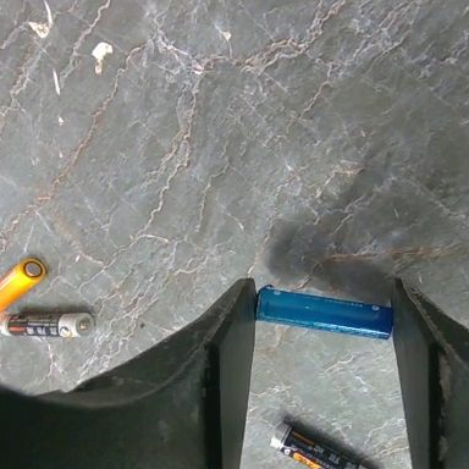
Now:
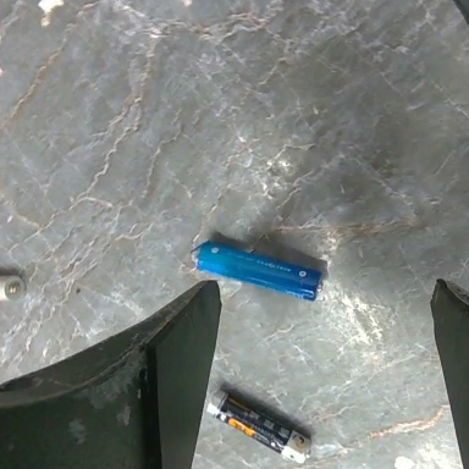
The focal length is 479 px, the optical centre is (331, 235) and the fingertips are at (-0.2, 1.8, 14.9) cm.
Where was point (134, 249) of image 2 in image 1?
[192, 283]
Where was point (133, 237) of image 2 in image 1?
[190, 271]
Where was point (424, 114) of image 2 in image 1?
out of view
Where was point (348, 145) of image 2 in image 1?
[400, 167]
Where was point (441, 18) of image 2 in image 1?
out of view
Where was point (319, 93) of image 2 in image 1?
[365, 115]
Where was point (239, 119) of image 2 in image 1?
[286, 147]
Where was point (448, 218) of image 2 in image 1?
out of view
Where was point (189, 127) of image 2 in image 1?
[237, 159]
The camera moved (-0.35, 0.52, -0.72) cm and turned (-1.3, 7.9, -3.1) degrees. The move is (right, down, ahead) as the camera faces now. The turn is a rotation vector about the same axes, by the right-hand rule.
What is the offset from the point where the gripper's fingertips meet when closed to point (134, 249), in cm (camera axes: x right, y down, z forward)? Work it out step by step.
In image 1: (192, 283)
Lens distortion: small
Without the rotation = (192, 283) rotated by (1.3, -7.9, 3.1) degrees = (115, 264)
Parallax in x = 115 − 134 = -19 px
Pixels from centre = 115 − 331 = -216 px
Depth = (focal length × move right − pixels from centre × move ahead) / parallax = (479 × (-0.35) − (-216) × (-0.72)) / (-19) = (-167.65 − 155.52) / (-19) = -323.17 / (-19) = 17.0 cm
Right of the camera = (x − centre x) × depth / focal length = (134 − 331) × 17.0 / 479 = -7.0 cm
Down from the camera = (y − centre y) × depth / focal length = (249 − 235) × 17.0 / 479 = 0.5 cm
Offset = (right, down, depth) − fingertips = (-7.0, 0.5, 17.0) − (-0.2, 1.8, 14.9) = (-6.8, -1.3, 2.1) cm
Between the fingers? no
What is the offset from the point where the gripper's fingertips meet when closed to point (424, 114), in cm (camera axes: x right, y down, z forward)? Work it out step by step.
In image 1: out of view, so can't triangulate
Estimated depth ≈ 14.2 cm
Right of the camera = (x − centre x) × depth / focal length = (424 − 331) × 14.2 / 479 = 2.8 cm
Down from the camera = (y − centre y) × depth / focal length = (114 − 235) × 14.2 / 479 = -3.6 cm
Offset = (right, down, depth) − fingertips = (2.8, -3.6, 14.2) − (-0.2, 1.8, 14.9) = (3.0, -5.4, -0.7) cm
Between the fingers? no
